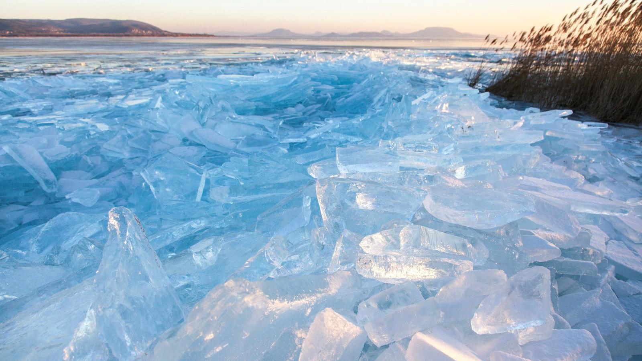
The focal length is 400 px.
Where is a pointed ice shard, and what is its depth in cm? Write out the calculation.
Position in the image: (126, 295)
Edges: (115, 355), (137, 218)
Size in the image = √((137 - 115)² + (355 - 218)²) = 139 px
Real size ≈ 38.7 cm
Depth = focal length · real size / size in the image = 400 · 38.7 / 139 = 111.4 cm
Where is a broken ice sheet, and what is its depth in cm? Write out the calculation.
Position in the image: (257, 317)
Edges: (151, 354), (359, 284)
Size in the image = √((359 - 151)² + (354 - 284)²) = 219 px
Real size ≈ 56.9 cm
Depth = focal length · real size / size in the image = 400 · 56.9 / 219 = 103.9 cm
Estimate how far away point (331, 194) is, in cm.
150.9
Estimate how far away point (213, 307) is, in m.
1.011
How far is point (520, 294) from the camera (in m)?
1.075
